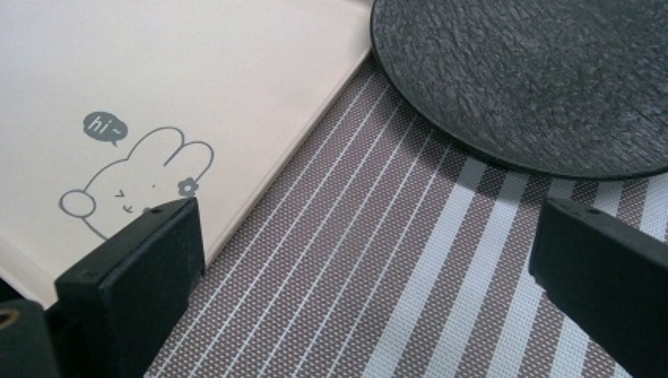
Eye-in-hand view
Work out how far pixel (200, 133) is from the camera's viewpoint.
20.3 cm
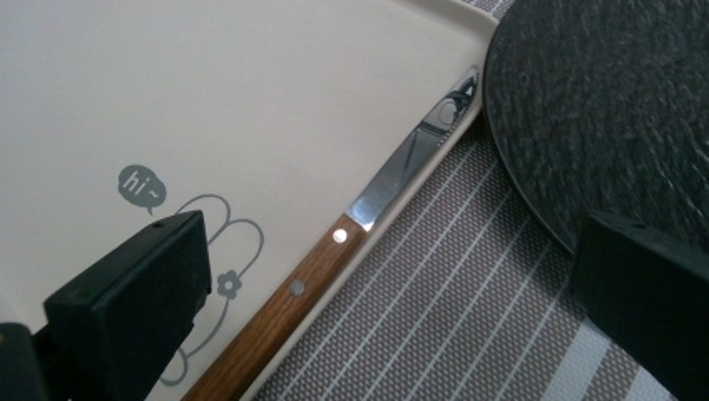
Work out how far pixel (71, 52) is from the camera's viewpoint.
22.2 cm
